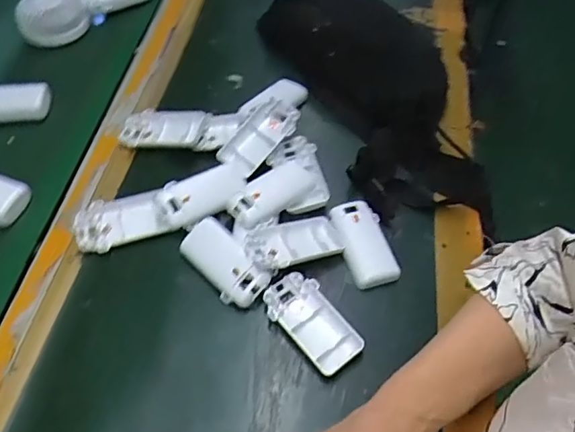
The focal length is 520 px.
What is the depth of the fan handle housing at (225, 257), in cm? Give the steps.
Edge pixels: (190, 231), (257, 297)
Real span ≈ 8.8 cm
Span in the image = √((257 − 190)² + (297 − 231)²) = 94 px
Depth = focal length × real span / span in the image = 520 × 8.8 / 94 = 48.7 cm
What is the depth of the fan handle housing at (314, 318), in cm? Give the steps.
Edge pixels: (277, 281), (345, 364)
Real span ≈ 9.6 cm
Span in the image = √((345 − 277)² + (364 − 281)²) = 107 px
Depth = focal length × real span / span in the image = 520 × 9.6 / 107 = 46.7 cm
